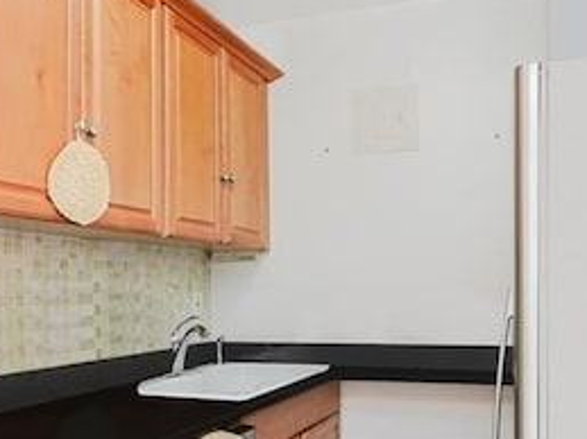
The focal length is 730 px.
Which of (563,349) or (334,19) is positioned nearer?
(563,349)

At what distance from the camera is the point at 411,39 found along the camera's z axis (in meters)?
3.01

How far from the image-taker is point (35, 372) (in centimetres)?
213

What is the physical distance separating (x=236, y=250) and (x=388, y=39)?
3.50 ft

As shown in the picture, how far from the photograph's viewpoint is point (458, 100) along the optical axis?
9.56 feet

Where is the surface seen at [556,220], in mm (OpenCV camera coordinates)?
(410, 4, 1123)

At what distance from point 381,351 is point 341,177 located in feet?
2.44

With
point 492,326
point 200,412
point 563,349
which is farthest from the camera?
point 492,326

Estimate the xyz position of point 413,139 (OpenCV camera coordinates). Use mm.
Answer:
(488, -317, 2968)

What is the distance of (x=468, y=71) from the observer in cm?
291

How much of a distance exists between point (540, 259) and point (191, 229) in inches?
60.9

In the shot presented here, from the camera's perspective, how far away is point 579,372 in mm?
1090

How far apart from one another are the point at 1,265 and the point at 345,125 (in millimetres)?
1535

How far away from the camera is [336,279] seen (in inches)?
120

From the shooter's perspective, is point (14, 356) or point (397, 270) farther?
point (397, 270)

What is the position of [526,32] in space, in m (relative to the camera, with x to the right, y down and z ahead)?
(0.89, -0.71, 2.83)

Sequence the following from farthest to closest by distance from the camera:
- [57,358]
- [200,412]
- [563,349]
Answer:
1. [57,358]
2. [200,412]
3. [563,349]

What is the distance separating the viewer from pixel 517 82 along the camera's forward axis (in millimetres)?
1174

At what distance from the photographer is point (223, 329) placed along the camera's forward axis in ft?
10.5

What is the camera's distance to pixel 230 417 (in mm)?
1882

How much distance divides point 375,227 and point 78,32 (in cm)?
147

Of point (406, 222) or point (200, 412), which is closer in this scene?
point (200, 412)

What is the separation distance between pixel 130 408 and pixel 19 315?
42cm
